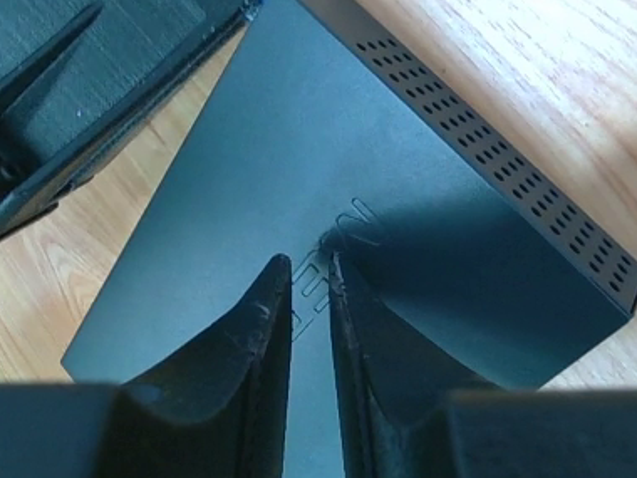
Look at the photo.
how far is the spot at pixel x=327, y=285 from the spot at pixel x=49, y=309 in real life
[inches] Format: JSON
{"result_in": 6.6}
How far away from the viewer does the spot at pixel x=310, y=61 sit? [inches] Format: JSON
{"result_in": 5.4}
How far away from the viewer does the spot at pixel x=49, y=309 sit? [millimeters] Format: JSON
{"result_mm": 270}
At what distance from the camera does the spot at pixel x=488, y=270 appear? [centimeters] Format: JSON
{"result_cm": 13.3}
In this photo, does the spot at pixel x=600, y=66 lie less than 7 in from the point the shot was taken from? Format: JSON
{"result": true}
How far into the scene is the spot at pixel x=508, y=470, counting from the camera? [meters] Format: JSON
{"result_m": 0.033}
